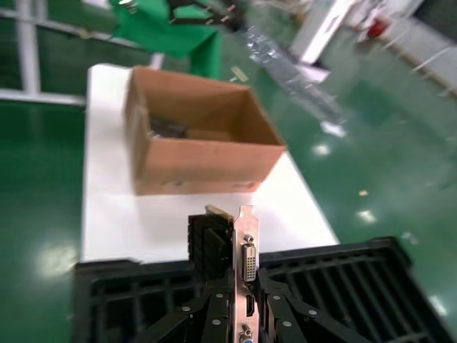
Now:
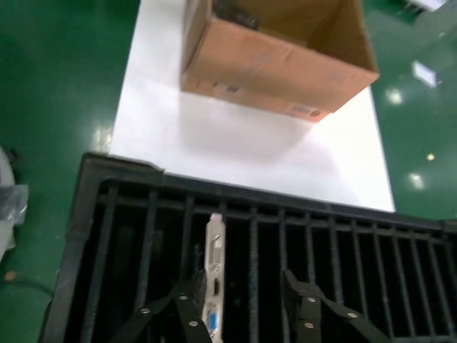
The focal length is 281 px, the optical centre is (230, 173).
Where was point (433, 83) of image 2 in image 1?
[341, 134]
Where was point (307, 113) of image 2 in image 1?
[244, 187]
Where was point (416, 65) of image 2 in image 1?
[324, 123]
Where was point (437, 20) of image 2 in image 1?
[326, 88]
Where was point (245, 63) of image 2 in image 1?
[184, 162]
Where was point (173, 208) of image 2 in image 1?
[154, 292]
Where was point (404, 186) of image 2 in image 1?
[351, 223]
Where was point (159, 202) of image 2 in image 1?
[141, 290]
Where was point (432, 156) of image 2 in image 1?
[365, 192]
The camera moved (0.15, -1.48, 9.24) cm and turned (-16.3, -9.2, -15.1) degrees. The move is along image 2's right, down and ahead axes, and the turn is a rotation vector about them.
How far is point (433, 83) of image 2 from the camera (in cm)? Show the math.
Same point in image 1: (341, 134)
Lens distortion: small
With the camera's turn undone = (341, 134) rotated by (16.3, 9.2, 15.1) degrees = (427, 83)
Parallax in x = 427 - 433 = -6 px, too small to triangulate
Depth by eye ≈ 243.6 cm
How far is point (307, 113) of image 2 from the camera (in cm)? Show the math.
Same point in image 1: (244, 187)
Lens distortion: small
With the camera's turn undone = (244, 187) rotated by (16.3, 9.2, 15.1) degrees = (297, 116)
Parallax in x = 297 - 307 = -10 px
Pixels from centre = 297 - 230 = 67 px
Depth = (focal length * move right - pixels from centre * move ahead) / parallax = (281 * 0.15 - 67 * 9.24) / (-10) = (42.15 - 619.08) / (-10) = -576.93 / (-10) = 57.7 cm
